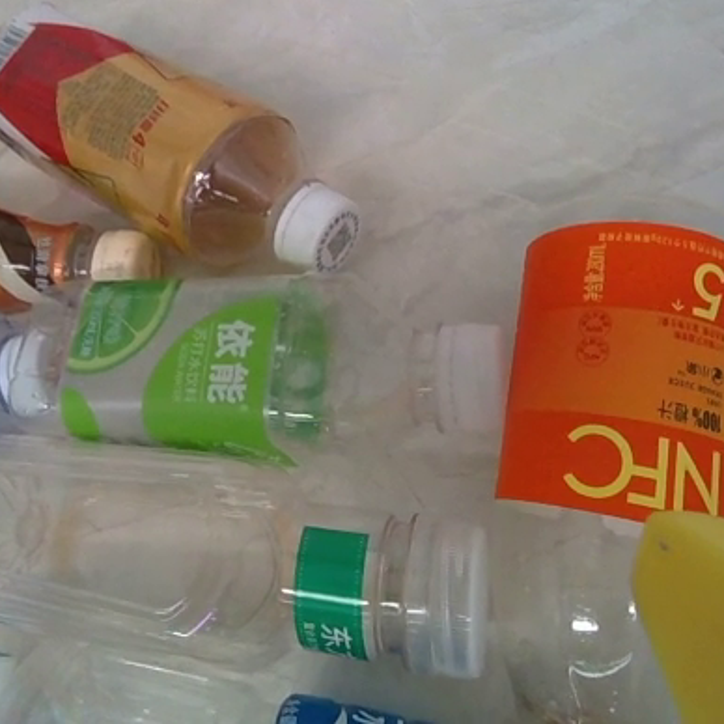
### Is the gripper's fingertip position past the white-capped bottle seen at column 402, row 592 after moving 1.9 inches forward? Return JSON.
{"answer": false}

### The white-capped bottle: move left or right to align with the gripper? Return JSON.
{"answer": "left"}

